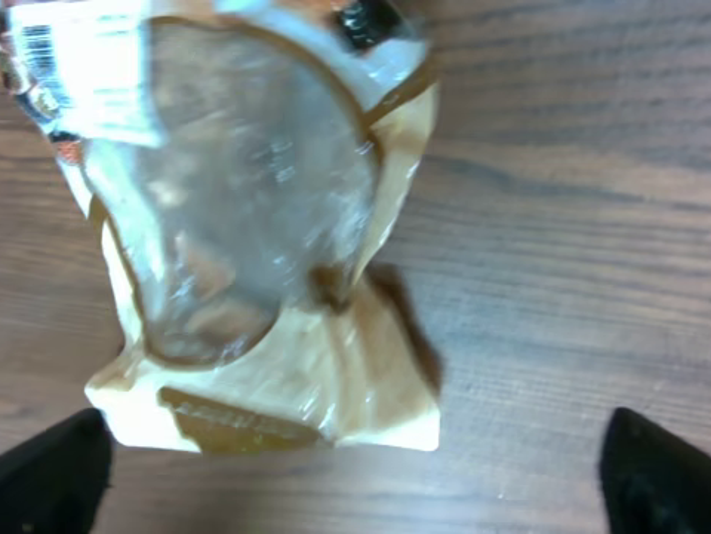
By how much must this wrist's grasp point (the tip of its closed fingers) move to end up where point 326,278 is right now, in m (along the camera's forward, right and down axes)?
(0.078, -0.005, -0.030)

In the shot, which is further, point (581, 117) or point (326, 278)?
point (326, 278)

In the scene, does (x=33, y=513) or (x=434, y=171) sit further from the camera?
(x=434, y=171)

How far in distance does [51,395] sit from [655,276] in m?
0.298

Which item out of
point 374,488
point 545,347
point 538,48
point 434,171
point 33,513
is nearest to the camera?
point 33,513

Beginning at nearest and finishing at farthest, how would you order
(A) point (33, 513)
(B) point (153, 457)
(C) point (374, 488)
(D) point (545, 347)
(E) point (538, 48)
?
(A) point (33, 513) → (E) point (538, 48) → (D) point (545, 347) → (C) point (374, 488) → (B) point (153, 457)

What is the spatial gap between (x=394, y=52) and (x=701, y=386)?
6.30 inches

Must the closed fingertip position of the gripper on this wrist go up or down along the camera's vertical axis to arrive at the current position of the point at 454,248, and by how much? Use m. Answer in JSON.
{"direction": "up", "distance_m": 0.041}

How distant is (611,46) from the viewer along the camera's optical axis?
0.135m

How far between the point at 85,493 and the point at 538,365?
0.158 metres

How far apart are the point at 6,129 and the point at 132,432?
0.455ft

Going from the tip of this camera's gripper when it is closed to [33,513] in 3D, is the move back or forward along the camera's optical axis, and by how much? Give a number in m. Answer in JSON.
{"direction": "back", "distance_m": 0.018}

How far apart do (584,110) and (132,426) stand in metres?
0.214

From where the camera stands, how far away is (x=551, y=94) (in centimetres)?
14.4

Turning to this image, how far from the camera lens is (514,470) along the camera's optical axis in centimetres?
21.7

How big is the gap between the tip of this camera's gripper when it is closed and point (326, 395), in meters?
0.078

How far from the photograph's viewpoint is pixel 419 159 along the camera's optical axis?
0.522 feet

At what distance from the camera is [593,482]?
0.083 meters

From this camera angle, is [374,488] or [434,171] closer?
[434,171]

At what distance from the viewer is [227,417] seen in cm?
18.8

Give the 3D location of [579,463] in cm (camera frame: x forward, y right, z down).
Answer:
(8.8, 4.0, 3.5)

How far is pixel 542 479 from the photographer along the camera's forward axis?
216 mm

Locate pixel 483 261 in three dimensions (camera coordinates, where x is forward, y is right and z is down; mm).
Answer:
(173, 45, -2)

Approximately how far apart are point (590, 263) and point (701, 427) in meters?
0.084

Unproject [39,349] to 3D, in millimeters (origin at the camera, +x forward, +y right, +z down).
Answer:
(246, -168, 44)

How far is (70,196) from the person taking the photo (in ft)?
0.638

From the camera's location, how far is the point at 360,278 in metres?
0.185
